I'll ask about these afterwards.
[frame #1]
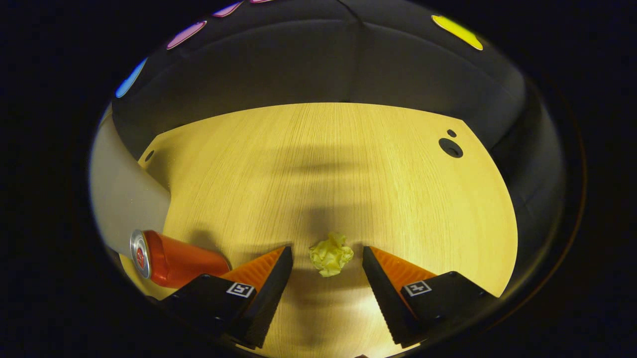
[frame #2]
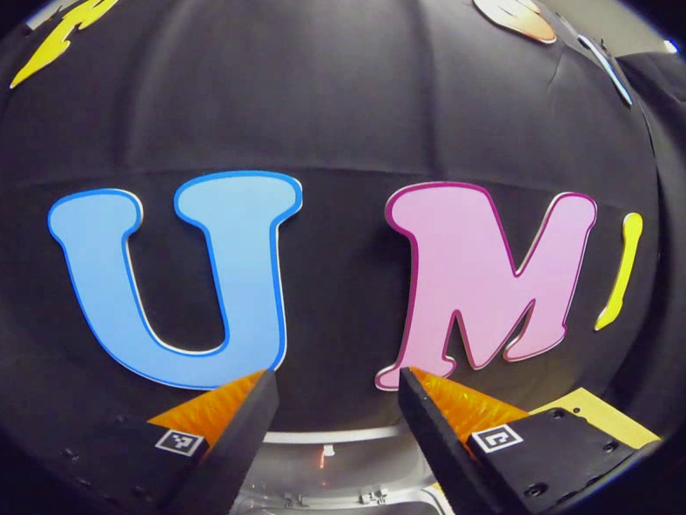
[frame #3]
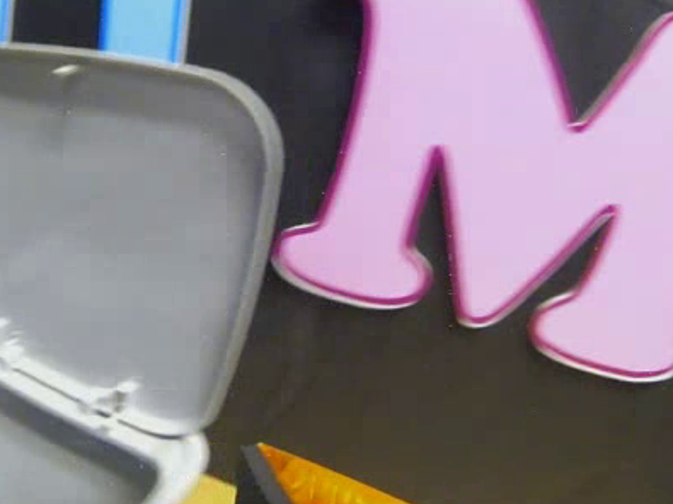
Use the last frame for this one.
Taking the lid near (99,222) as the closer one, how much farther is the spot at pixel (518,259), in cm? 16.8 cm.
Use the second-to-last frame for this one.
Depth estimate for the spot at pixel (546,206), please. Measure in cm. 28.6 cm.
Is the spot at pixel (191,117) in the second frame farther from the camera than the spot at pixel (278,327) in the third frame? No.
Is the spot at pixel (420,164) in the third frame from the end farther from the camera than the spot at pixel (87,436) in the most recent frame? No.
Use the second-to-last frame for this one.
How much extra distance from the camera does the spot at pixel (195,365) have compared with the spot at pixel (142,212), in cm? 6.0 cm.
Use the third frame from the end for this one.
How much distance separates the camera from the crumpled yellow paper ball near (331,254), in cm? 13.6 cm.
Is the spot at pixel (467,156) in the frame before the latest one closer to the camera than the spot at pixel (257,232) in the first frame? No.
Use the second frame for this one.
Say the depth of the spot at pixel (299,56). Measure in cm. 21.5 cm.
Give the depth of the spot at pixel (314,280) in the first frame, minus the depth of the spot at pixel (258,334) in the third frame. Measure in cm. -32.1 cm.
